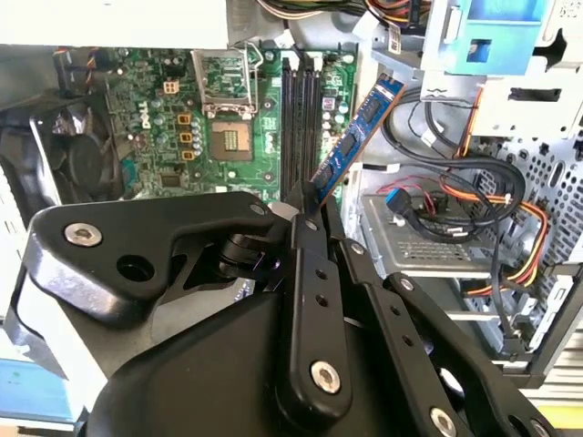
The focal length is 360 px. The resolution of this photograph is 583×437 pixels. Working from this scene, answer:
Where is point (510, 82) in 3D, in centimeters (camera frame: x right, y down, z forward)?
(12.3, -7.6, 20.0)

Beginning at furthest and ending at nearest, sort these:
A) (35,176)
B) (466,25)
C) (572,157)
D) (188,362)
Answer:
(572,157)
(35,176)
(466,25)
(188,362)

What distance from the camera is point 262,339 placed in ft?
0.240

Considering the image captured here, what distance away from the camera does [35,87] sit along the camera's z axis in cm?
24.7

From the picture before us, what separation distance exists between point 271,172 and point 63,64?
7.91 inches

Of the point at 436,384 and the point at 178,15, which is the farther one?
the point at 178,15

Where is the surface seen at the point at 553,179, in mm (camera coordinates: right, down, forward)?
(210, -30, 284)

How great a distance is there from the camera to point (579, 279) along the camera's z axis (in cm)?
25.7

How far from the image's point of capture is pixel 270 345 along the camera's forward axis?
0.073 metres

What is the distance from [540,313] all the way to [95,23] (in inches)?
14.51

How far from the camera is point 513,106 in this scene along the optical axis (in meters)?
0.205

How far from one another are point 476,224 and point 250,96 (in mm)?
234

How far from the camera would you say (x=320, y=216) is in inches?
5.32

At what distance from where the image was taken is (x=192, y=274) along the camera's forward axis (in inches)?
3.98

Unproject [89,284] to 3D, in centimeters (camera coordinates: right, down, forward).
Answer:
(-3.5, 1.2, 6.3)

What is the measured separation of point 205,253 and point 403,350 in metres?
0.060

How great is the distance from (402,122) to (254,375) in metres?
0.348

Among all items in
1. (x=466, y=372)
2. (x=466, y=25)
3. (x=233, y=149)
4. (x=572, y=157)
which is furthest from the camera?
(x=233, y=149)

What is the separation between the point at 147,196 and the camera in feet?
1.300

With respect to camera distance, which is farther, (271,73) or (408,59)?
(271,73)

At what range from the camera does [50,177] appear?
9.15 inches

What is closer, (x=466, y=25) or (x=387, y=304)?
(x=387, y=304)

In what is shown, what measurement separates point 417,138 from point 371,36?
110 mm
